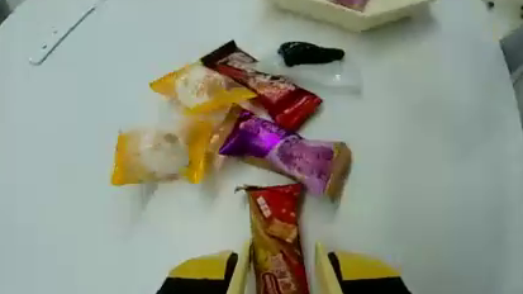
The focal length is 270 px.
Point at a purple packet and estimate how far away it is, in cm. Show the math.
Pixel: (261, 142)
Endpoints: (228, 134), (346, 174)
Apparent size = √((346 − 228)² + (174 − 134)²) = 125 px
Physical size ≈ 7.6 cm
Depth = focal length × physical size ÷ apparent size = 270 × 7.6 ÷ 125 = 16.4 cm
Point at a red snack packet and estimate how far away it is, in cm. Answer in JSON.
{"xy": [289, 104], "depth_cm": 18.0}
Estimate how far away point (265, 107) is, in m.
0.181
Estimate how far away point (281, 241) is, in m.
0.134
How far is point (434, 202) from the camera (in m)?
0.150
